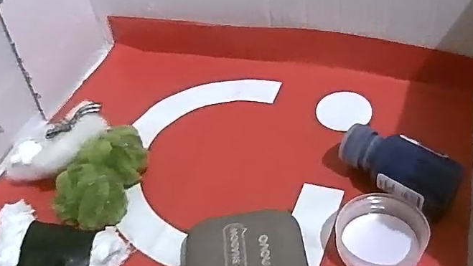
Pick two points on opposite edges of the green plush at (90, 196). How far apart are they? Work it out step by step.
Actual span: about 3.5 cm
Edges: (56, 192), (127, 201)
Apparent span = sqrt((127 - 56)^2 + (201 - 192)^2) = 72 px
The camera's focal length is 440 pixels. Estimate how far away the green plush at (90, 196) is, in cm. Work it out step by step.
Distance from the camera = focal length * actual span / apparent span = 440 * 3.5 / 72 = 21.4 cm
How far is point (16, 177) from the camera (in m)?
0.230
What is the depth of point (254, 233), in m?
0.177
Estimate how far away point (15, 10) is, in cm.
24.0
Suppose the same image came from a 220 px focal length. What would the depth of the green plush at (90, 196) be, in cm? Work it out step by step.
Distance from the camera = focal length * actual span / apparent span = 220 * 3.5 / 72 = 10.7 cm
